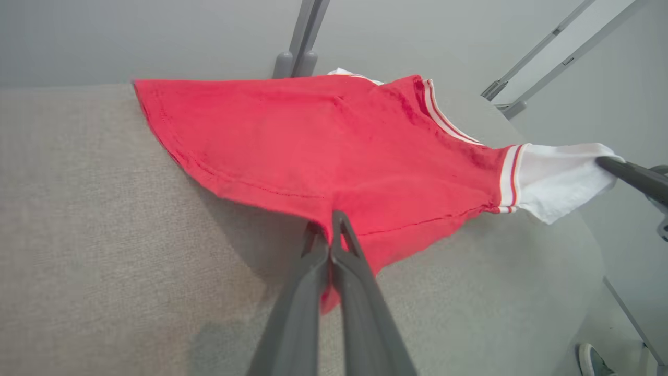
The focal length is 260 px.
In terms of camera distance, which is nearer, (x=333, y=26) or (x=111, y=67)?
(x=111, y=67)

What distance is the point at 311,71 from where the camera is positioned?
2.257ft

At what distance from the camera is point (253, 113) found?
11.15 inches

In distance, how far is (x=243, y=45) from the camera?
21.52 inches

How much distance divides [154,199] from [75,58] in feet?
1.440

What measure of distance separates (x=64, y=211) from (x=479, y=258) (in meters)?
0.412

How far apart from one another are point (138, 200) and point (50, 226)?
56 mm

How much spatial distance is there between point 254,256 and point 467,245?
0.844ft

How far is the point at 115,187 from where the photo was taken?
204 mm

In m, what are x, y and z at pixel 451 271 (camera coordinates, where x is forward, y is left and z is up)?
(0.290, -0.136, -0.103)

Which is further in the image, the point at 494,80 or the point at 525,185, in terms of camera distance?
the point at 494,80

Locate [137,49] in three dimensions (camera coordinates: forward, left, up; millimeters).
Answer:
(464, 357, 243)

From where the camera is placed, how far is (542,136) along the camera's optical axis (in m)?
1.068

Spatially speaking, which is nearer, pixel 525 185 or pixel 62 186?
pixel 62 186

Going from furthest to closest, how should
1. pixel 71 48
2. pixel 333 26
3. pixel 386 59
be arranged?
pixel 386 59, pixel 333 26, pixel 71 48

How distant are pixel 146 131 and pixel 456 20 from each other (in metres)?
0.837

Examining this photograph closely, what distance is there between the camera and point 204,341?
171 millimetres

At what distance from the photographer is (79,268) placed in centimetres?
16.7

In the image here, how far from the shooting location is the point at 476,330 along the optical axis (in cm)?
27.1

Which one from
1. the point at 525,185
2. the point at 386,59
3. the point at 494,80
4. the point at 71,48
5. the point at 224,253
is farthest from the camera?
the point at 494,80

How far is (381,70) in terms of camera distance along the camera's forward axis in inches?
31.79

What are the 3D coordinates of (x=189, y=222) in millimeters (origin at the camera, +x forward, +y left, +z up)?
(209, 115, -33)

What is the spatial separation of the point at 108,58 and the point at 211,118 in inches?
15.04
